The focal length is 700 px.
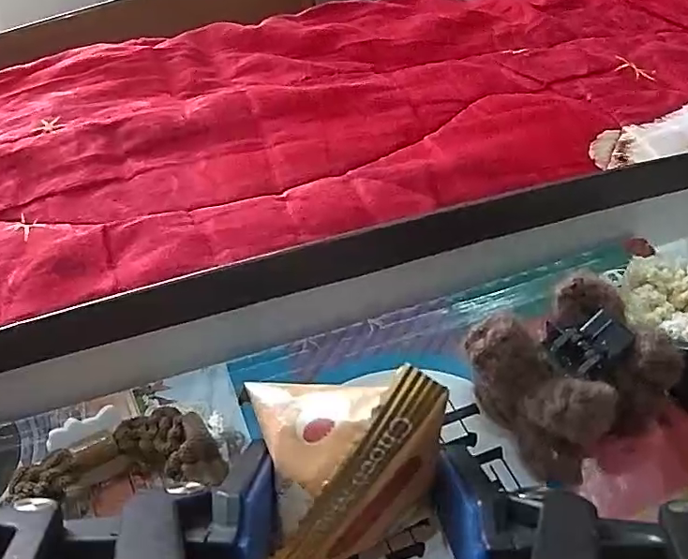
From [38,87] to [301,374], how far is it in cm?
30.2

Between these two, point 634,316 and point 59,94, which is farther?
point 59,94

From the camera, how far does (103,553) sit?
0.300 ft

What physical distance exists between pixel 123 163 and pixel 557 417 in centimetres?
25.2

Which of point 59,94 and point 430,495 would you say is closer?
point 430,495

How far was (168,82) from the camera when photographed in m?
0.397

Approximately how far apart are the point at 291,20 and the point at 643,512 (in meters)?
0.403

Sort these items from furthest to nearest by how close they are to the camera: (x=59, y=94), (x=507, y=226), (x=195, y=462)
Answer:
1. (x=59, y=94)
2. (x=507, y=226)
3. (x=195, y=462)

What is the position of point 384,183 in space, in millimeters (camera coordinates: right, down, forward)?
(17, -41, 298)

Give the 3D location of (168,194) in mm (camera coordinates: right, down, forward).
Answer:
(-79, -39, 307)

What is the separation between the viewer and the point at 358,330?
0.719 feet

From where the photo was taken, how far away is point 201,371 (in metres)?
0.209

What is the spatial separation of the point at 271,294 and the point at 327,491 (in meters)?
0.089

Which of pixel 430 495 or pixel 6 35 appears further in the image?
pixel 6 35

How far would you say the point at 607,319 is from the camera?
7.10 inches

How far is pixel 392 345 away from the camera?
0.704 ft

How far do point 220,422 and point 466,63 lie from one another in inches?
11.39

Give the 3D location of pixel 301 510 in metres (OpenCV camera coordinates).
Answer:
(-0.008, 0.045, 0.132)

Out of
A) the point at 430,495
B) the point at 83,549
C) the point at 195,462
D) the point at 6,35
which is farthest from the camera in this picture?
the point at 6,35

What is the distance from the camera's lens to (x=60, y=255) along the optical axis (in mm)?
271

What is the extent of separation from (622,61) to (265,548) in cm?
38.3

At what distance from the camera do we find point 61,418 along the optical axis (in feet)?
0.640

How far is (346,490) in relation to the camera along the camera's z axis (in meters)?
0.130
